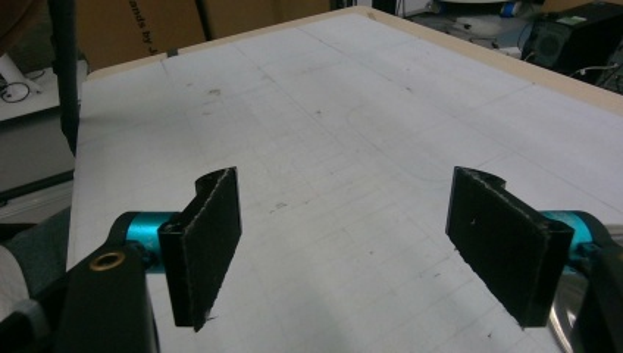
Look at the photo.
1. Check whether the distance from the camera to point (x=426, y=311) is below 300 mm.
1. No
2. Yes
2
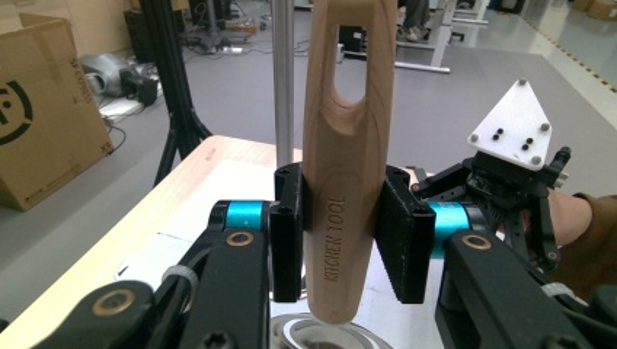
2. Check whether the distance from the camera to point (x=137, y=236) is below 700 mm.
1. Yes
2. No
1
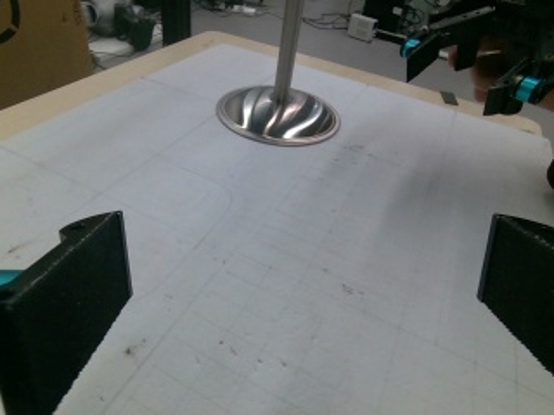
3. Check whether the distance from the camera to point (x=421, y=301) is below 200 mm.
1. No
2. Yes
1
